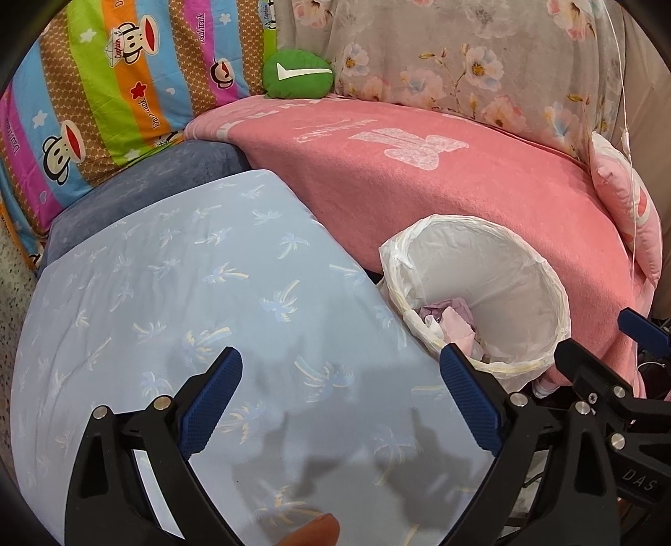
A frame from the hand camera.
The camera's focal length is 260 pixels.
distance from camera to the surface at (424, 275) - 41.3 centimeters.
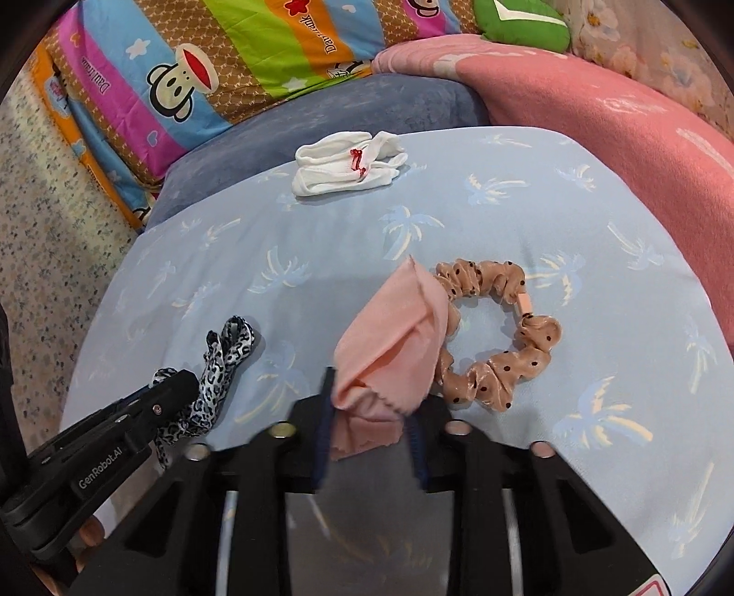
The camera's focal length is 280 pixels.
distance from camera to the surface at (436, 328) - 10.3 centimeters.
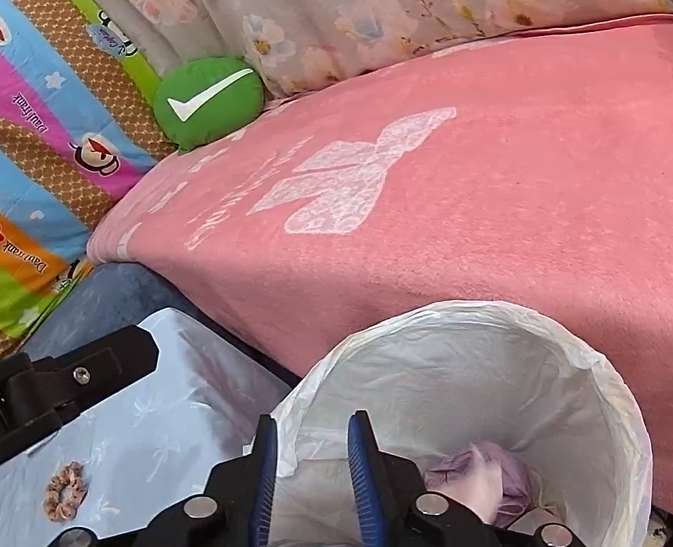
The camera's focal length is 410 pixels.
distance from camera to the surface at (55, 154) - 93.7 centimeters.
